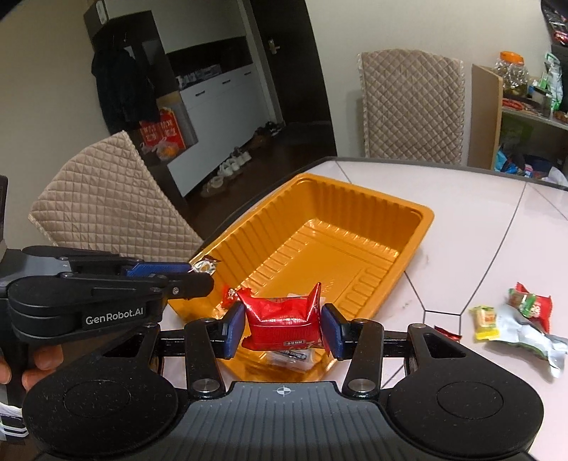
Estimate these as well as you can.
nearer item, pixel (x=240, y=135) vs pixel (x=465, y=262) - pixel (x=465, y=262)
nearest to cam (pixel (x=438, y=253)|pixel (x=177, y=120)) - pixel (x=438, y=253)
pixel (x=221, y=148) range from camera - 2.35 meters
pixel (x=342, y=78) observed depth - 1.10 meters
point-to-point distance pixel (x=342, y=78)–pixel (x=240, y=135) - 1.65 meters
